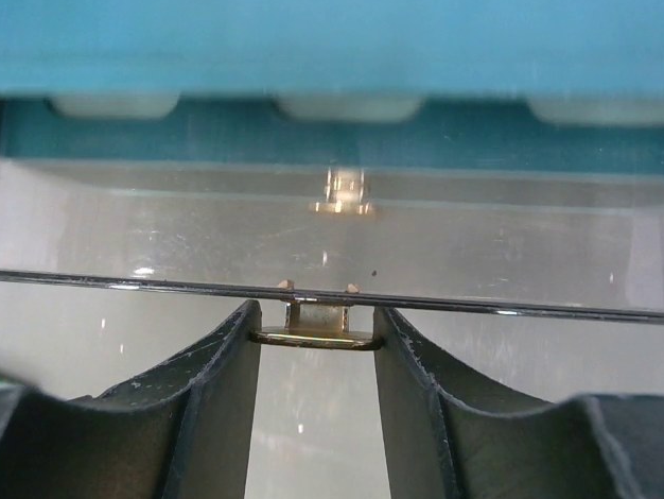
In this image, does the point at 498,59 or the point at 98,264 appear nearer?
the point at 498,59

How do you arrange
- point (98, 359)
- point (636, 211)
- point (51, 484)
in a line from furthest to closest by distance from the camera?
point (98, 359) > point (636, 211) > point (51, 484)

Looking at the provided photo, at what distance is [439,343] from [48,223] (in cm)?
27.6

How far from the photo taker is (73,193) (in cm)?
28.6

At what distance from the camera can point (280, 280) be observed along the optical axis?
0.26 meters

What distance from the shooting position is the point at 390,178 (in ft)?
0.85

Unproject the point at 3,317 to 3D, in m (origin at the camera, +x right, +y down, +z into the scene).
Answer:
(-0.229, 0.048, 0.285)

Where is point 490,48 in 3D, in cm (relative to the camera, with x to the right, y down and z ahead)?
(3.8, -4.9, 10.0)

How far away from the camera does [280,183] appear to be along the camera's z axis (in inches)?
10.54

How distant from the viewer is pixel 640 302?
239 millimetres

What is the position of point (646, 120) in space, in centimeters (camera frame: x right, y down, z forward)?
(12.4, -5.1, 16.3)

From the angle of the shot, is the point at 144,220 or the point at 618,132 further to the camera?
the point at 144,220

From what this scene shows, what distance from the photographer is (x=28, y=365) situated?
280mm

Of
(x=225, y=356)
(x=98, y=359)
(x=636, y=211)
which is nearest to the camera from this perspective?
(x=225, y=356)

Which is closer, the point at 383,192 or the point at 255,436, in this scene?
the point at 255,436

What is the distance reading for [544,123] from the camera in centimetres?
17.0

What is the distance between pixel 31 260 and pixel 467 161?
292mm

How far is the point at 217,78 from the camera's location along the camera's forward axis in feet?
0.35

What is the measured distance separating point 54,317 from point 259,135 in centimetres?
20.9

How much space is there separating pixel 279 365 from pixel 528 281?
20.4cm

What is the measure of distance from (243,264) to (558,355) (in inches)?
7.82

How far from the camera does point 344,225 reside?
262 millimetres

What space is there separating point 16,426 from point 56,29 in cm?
12.2
